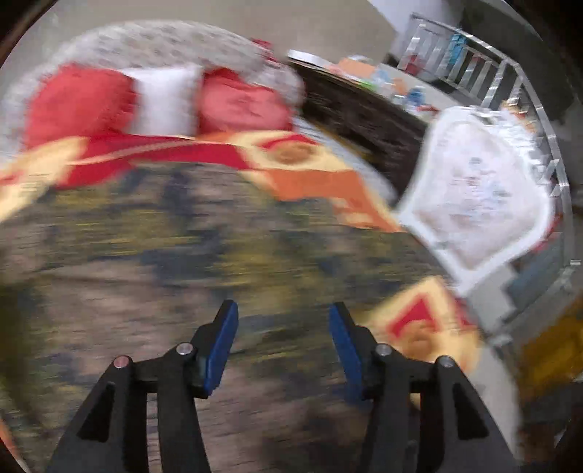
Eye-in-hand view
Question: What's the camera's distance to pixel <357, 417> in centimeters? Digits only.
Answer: 17.3

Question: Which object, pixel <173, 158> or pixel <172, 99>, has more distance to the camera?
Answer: pixel <172, 99>

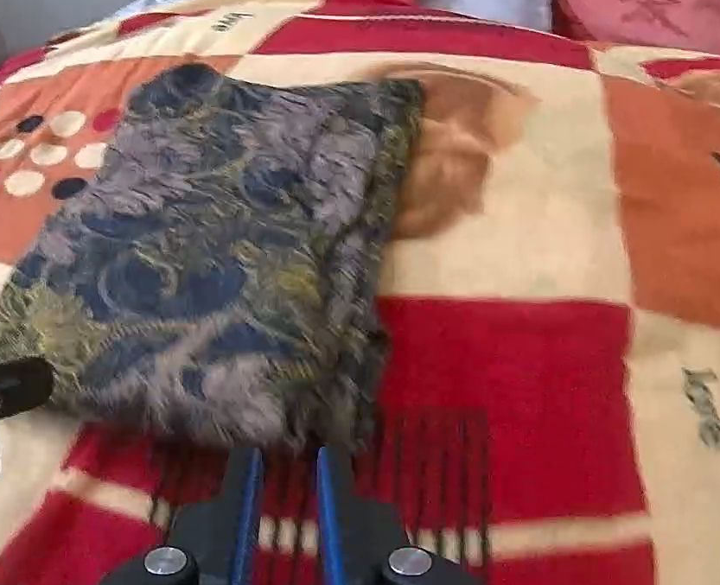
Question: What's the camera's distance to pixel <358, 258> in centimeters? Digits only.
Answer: 29.5

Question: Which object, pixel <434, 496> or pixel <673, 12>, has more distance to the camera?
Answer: pixel <673, 12>

